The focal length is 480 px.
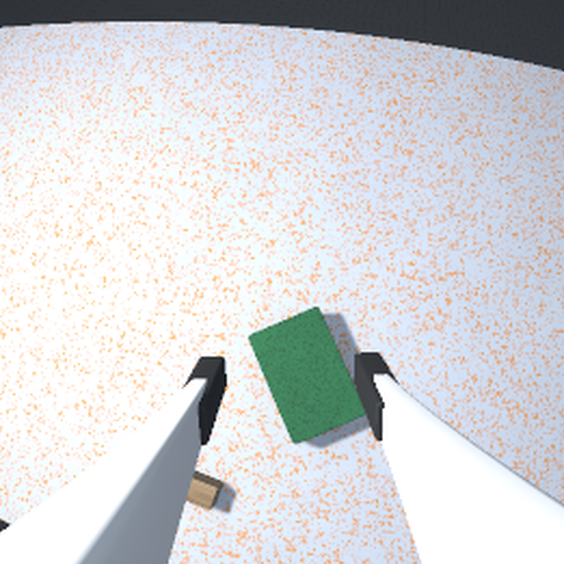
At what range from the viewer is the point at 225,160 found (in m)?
0.49

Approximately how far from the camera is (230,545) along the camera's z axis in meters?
0.41

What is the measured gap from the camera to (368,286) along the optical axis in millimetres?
450

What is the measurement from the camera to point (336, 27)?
1410mm

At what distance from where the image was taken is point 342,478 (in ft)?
1.36

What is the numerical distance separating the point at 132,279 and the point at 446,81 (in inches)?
15.91

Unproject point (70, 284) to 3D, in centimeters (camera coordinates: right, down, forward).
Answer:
(-22.1, 0.6, 47.4)

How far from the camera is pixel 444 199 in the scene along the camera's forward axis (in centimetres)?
46.2

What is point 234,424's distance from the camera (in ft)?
1.42

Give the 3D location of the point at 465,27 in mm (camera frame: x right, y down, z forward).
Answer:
(623, -837, 1376)

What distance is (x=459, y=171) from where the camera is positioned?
1.531 ft

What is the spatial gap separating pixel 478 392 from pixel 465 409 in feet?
0.07
